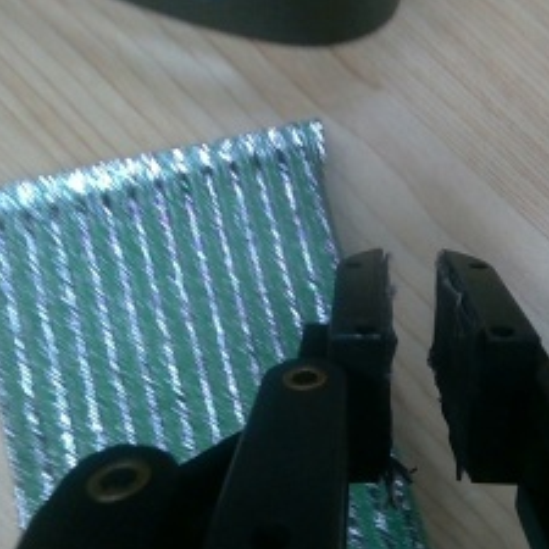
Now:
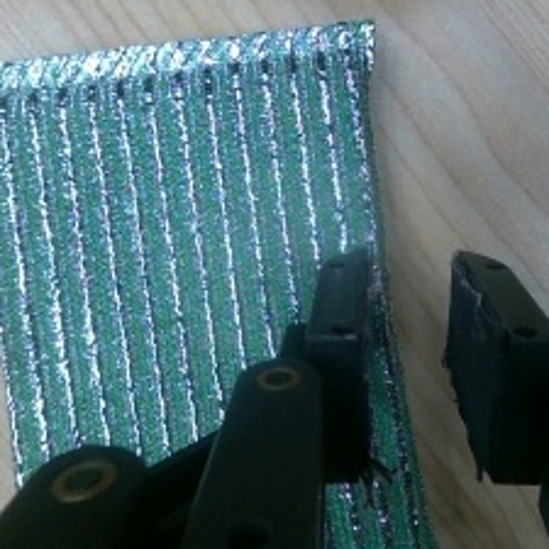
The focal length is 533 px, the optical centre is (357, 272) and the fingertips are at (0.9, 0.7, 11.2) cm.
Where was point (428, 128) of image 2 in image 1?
[375, 203]
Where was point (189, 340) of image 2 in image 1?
[190, 416]
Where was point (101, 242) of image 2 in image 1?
[99, 337]
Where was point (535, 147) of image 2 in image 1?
[465, 209]
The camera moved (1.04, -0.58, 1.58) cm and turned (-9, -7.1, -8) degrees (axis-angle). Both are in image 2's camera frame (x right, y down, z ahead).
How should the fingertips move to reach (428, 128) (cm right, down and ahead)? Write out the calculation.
Same point in image 1: (375, 203)
Lens distortion: small
Without the rotation = (375, 203) rotated by (9, 7.1, 8) degrees = (459, 122)
Parallax in x = 459 - 428 = 31 px
Pixels from centre = 459 - 357 = 102 px
Depth = (focal length * move right - pixels from centre * move ahead) / parallax = (533 * 1.04 - 102 * 1.58) / 31 = (554.32 - 161.16) / 31 = 393.16 / 31 = 12.7 cm
Right of the camera = (x - centre x) * depth / focal length = (428 - 357) * 12.7 / 533 = 1.7 cm
Down from the camera = (y - centre y) * depth / focal length = (128 - 272) * 12.7 / 533 = -3.4 cm
Offset = (right, down, depth) - fingertips = (1.7, -3.4, 12.7) - (0.9, 0.7, 11.2) = (0.8, -4.1, 1.5) cm
Between the fingers? no
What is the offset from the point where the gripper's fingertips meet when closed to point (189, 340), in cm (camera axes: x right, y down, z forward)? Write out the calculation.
Same point in image 1: (190, 416)
Lens distortion: small
Without the rotation = (190, 416) rotated by (9, 7.1, 8) degrees = (252, 308)
Parallax in x = 252 - 189 = 63 px
Pixels from centre = 252 - 357 = -105 px
Depth = (focal length * move right - pixels from centre * move ahead) / parallax = (533 * 1.04 - (-105) * 1.58) / 63 = (554.32 - (-165.9)) / 63 = 720.22 / 63 = 11.4 cm
Right of the camera = (x - centre x) * depth / focal length = (189 - 357) * 11.4 / 533 = -3.6 cm
Down from the camera = (y - centre y) * depth / focal length = (340 - 272) * 11.4 / 533 = 1.5 cm
Offset = (right, down, depth) - fingertips = (-3.6, 1.5, 11.4) - (0.9, 0.7, 11.2) = (-4.5, 0.8, 0.2) cm
Between the fingers? maybe
